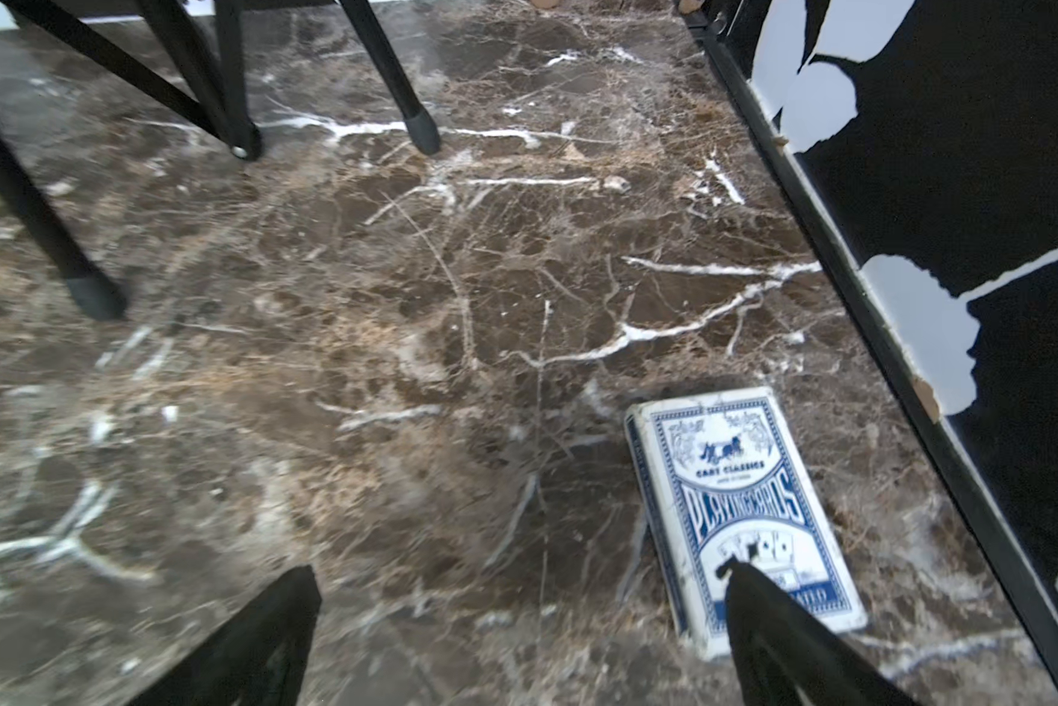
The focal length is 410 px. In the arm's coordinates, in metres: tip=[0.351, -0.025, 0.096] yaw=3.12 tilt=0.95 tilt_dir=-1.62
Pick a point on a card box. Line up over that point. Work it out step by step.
Card box: pixel (744, 515)
Spot straight below the gripper: (508, 586)
Error right in the picture: about 0.099 m
Error up in the picture: about 0.024 m
Picture right, in the arm's axes = (cos(yaw), sin(yaw)) = (cos(3.12), sin(3.12)) = (-1.000, 0.022)
Picture up, in the arm's axes = (-sin(yaw), cos(yaw)) = (-0.022, -1.000)
Move = error right * picture right + error up * picture up = 0.099 * (-1.000, 0.022) + 0.024 * (-0.022, -1.000) = (-0.100, -0.022) m
Target = tip + move = (0.351, -0.025) + (-0.100, -0.022) = (0.251, -0.047) m
Distance to move = sqrt((-0.100)^2 + (-0.022)^2) = 0.102 m
Lined up already (within 0.02 m)? 0.102 >= 0.02, so no
